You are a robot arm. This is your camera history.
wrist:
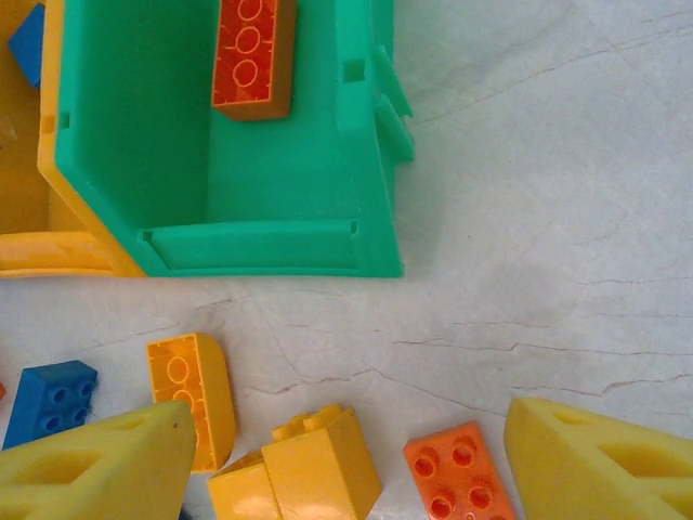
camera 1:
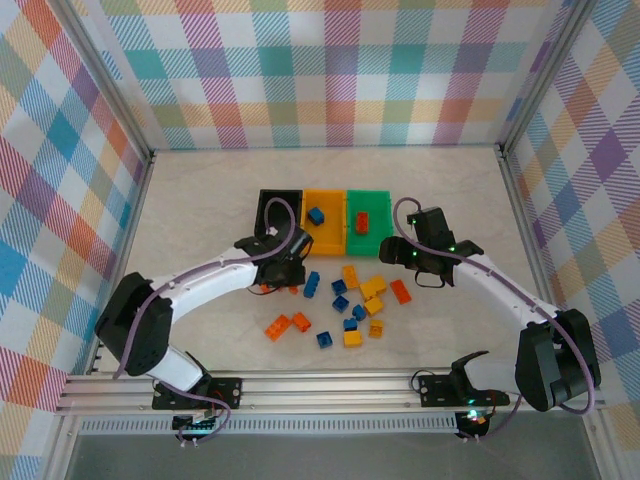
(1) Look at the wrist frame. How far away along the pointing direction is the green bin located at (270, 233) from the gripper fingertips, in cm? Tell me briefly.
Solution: Around 8.2 cm forward.
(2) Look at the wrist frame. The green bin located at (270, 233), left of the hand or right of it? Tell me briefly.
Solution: I'm going with left.
